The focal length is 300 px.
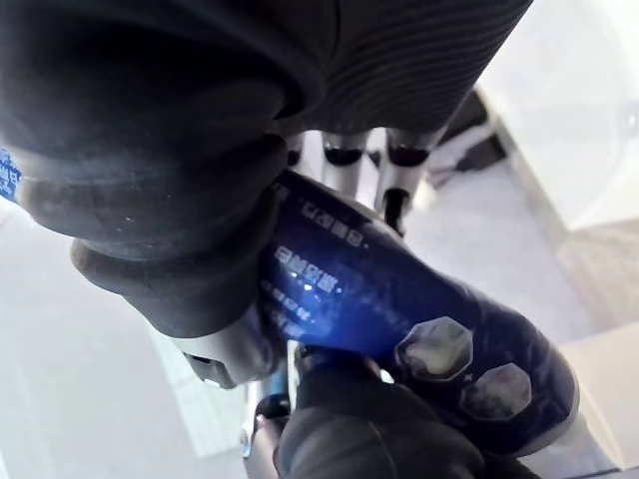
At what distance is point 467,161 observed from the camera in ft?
1.587

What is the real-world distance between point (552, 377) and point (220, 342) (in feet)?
0.308

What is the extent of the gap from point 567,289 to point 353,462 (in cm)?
56.8

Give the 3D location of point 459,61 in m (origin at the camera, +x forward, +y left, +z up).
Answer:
(0.069, -0.034, 0.044)

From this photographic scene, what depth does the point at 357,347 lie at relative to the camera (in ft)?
0.280

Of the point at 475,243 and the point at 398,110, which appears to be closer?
the point at 398,110

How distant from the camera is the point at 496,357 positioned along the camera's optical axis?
0.277ft

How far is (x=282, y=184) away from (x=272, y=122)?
0.021 m

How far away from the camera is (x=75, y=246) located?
2.59 inches

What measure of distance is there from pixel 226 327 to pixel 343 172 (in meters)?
0.089

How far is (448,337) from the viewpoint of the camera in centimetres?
8.2

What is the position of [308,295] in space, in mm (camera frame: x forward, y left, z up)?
(83, 2, -13)

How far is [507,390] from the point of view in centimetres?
8.5

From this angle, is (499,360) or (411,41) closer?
(411,41)

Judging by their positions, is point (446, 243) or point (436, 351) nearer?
point (436, 351)

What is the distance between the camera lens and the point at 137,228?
0.055 m

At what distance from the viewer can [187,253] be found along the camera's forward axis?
0.208 feet

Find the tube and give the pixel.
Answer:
(379, 289)
